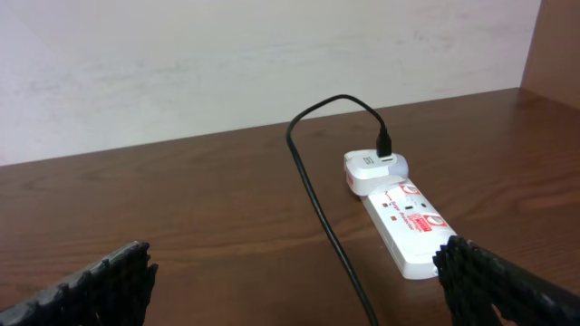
estimated depth of the point at (x=67, y=242) = 0.38 m
Euclidean the point at (x=24, y=114)–the point at (x=472, y=308) = 0.75 m
depth to the point at (x=426, y=232) = 0.28 m
sensor-to-point at (x=318, y=135) distance = 0.55 m
distance from camera to the point at (x=24, y=114) = 0.56 m
estimated depth of the point at (x=287, y=54) = 0.56 m
the point at (x=472, y=308) distance from viewpoint = 0.08 m
the point at (x=578, y=131) distance from lens = 0.44 m
